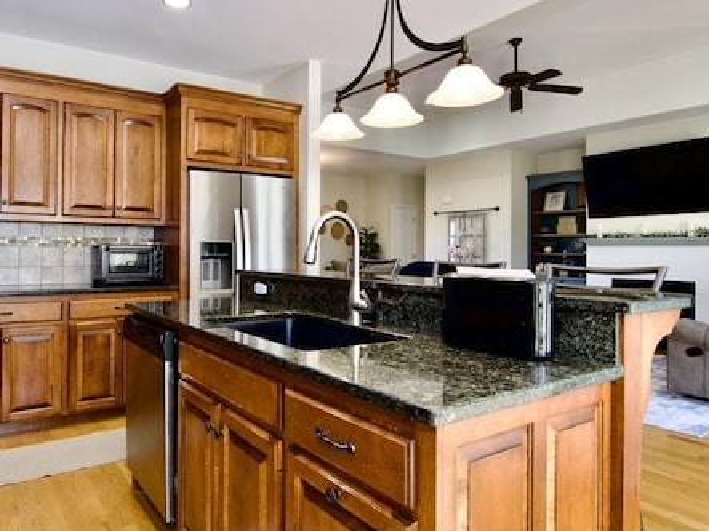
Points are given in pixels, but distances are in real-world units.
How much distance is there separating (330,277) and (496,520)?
4.43 feet

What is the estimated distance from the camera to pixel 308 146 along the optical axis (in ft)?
14.6

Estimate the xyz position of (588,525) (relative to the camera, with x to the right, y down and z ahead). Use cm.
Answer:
(56, 63, 135)

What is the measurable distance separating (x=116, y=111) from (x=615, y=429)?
3.74 meters

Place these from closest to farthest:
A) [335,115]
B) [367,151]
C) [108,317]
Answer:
[335,115], [108,317], [367,151]

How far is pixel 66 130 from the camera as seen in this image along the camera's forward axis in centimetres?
353

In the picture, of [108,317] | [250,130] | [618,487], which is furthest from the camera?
[250,130]

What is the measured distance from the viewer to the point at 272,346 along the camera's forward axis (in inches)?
59.0

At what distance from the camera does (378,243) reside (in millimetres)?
9602

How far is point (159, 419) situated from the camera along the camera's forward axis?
80.1 inches

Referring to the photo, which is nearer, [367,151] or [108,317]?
[108,317]

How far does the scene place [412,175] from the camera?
9.83 m

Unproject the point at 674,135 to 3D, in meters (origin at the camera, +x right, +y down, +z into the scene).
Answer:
(3.51, -1.45, 6.11)

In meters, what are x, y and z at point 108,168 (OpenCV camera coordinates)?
(-1.83, -0.72, 3.73)

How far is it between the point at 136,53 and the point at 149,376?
3.04m

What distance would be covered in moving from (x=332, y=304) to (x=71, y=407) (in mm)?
2226

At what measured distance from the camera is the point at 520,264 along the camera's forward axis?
786cm

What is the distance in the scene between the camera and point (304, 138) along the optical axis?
447cm

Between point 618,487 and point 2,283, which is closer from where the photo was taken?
point 618,487

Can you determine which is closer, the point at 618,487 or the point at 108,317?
the point at 618,487

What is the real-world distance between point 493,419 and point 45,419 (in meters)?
3.33

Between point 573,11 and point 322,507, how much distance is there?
4304 mm

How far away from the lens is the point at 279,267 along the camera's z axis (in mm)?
4226
